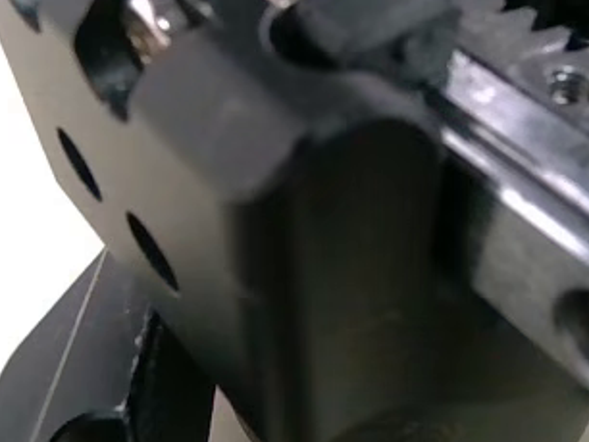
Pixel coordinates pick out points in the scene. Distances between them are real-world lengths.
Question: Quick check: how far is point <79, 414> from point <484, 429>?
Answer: About 37 mm, straight-line.

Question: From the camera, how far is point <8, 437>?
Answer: 62 mm, roughly.

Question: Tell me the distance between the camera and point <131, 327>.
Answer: I'd say 68 mm.

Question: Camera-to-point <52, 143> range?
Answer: 66 mm.

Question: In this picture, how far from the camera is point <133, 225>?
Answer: That's 60 mm.

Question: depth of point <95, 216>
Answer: It's 68 mm away.

